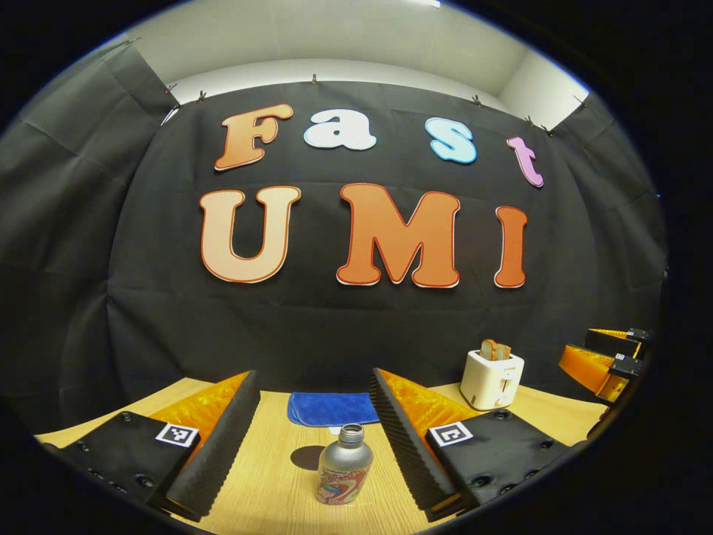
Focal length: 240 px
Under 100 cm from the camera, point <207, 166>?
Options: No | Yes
Yes
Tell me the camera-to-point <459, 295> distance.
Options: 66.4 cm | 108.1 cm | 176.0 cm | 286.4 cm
66.4 cm
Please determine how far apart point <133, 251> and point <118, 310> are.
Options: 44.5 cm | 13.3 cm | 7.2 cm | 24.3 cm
24.3 cm
